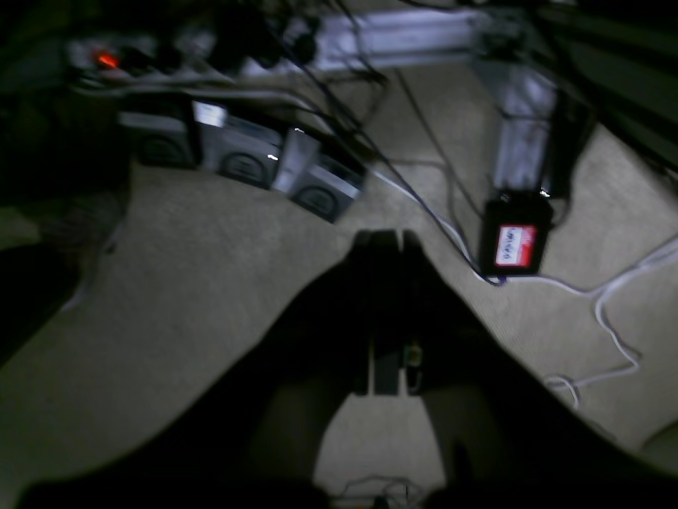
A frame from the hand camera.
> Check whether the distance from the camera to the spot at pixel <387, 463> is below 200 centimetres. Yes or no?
yes
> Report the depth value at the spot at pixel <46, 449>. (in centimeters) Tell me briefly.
Somewhere near 112.4 centimetres.
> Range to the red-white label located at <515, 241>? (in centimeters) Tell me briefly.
About 57.8 centimetres from the camera.
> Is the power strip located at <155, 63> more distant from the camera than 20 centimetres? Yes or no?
yes
